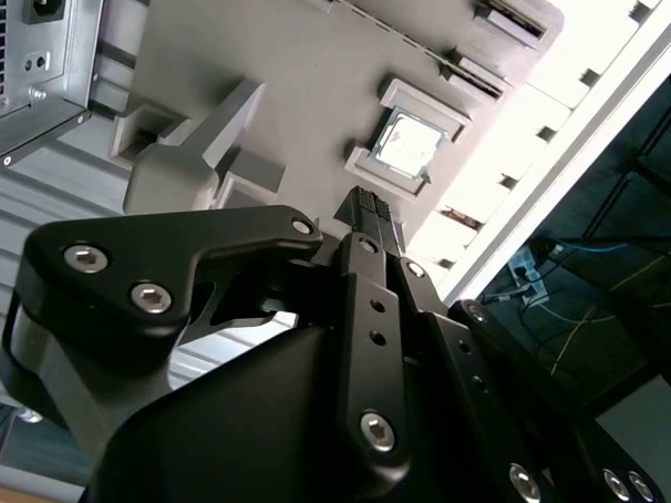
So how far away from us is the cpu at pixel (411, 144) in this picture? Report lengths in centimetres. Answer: 27.9
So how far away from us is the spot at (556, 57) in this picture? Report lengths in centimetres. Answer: 26.6
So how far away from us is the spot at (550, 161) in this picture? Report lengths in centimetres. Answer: 30.1
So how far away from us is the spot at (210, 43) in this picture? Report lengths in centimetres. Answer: 26.3
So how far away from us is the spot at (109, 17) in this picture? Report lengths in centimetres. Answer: 26.2
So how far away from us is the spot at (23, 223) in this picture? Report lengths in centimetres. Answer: 34.6
